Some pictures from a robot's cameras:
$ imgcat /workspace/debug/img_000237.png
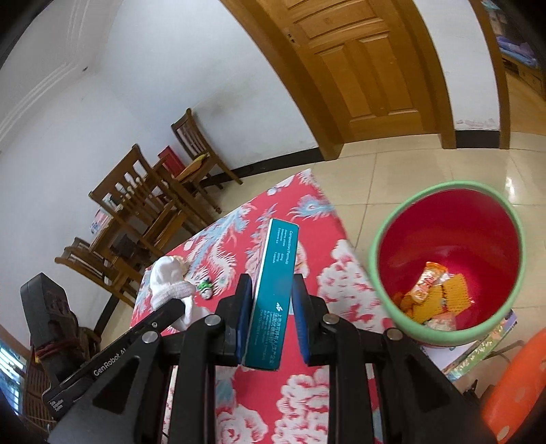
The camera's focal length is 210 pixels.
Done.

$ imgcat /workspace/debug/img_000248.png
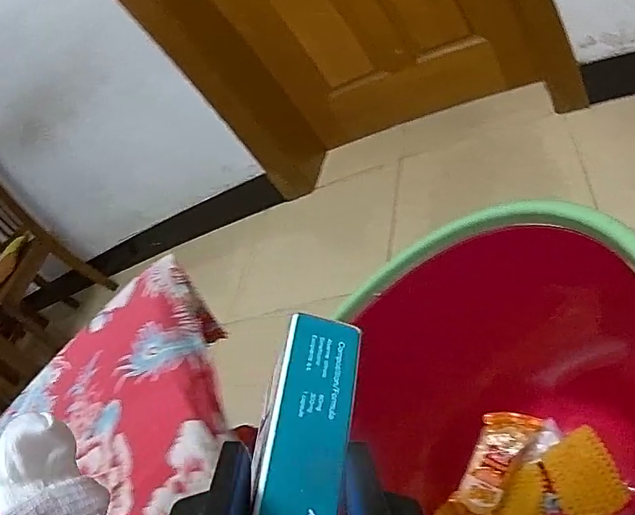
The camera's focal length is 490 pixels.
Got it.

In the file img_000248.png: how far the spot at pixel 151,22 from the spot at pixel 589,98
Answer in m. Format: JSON {"estimate_m": 1.19}
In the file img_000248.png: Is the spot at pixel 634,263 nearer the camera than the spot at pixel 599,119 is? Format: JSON {"estimate": true}
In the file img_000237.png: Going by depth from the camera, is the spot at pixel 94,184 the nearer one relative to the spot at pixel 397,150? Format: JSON {"estimate": false}
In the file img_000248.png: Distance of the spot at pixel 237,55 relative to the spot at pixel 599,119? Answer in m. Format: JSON {"estimate_m": 1.04}
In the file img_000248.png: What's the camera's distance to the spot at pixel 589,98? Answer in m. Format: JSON {"estimate_m": 1.12}
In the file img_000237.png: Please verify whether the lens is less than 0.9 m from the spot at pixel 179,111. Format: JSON {"estimate": false}
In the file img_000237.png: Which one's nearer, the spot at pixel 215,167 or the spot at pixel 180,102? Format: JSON {"estimate": "spot at pixel 180,102"}
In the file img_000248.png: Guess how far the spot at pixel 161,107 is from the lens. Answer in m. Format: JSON {"estimate_m": 1.45}
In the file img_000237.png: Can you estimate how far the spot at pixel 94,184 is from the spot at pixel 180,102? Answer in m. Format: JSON {"estimate_m": 1.46}
